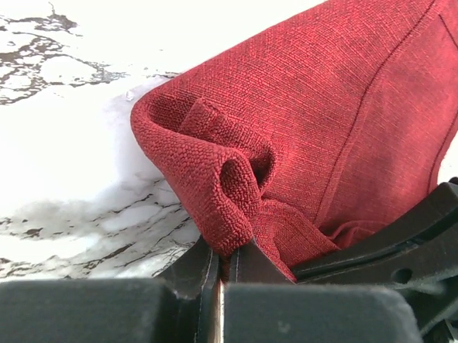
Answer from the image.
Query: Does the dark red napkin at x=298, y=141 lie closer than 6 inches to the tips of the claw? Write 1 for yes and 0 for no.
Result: 1
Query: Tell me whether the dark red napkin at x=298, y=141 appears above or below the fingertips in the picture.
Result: above
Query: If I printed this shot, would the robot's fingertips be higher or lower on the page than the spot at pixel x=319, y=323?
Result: higher
